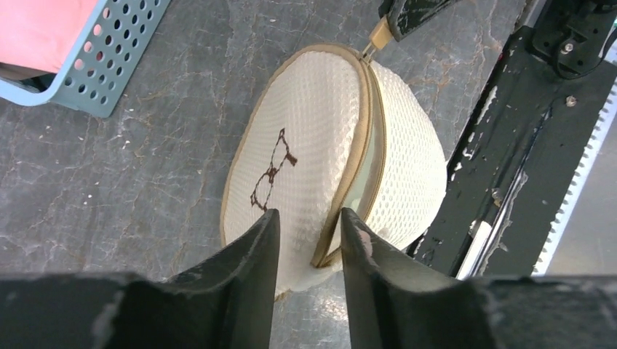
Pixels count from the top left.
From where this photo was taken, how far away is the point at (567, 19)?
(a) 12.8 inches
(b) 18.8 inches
a
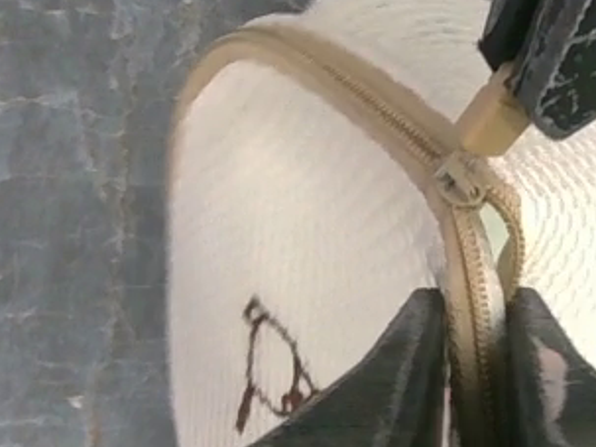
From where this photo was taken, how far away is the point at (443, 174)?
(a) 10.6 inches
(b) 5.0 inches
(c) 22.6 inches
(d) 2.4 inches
b
